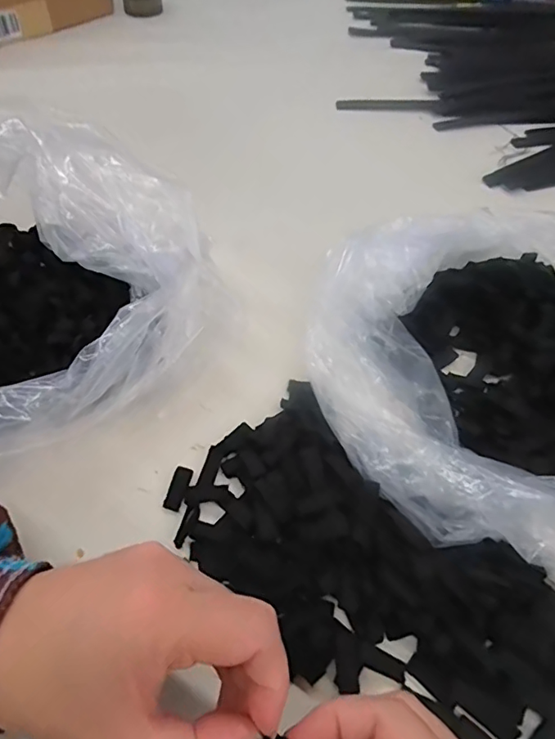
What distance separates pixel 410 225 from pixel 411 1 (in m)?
0.692

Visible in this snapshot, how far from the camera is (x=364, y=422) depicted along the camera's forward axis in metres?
0.298

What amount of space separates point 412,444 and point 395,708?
0.127 metres

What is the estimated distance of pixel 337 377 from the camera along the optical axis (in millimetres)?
335

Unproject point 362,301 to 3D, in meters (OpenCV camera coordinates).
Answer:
(0.057, -0.046, 0.342)

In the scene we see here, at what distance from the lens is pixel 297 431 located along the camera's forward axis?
0.310m

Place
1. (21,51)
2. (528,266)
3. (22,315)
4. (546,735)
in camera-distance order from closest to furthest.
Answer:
(546,735) → (22,315) → (528,266) → (21,51)

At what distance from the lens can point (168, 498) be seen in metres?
0.296

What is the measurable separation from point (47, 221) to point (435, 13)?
30.77 inches

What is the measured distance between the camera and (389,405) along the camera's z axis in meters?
0.327

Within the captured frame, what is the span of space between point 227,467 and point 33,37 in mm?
706

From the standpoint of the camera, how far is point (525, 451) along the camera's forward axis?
1.049 feet

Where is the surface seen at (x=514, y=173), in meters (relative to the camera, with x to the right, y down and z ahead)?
(0.248, -0.206, 0.534)

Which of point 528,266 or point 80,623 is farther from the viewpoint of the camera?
point 528,266

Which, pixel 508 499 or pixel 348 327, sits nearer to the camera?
pixel 508 499

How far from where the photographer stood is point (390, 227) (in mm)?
376

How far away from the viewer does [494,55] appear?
685mm

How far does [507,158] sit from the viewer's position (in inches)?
21.79

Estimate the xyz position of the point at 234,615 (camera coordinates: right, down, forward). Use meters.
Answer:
(-0.015, 0.085, 0.179)

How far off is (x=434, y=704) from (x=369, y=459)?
116 mm

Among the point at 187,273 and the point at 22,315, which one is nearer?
the point at 187,273

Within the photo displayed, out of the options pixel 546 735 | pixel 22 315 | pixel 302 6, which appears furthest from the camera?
pixel 302 6

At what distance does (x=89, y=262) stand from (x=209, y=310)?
3.17 inches
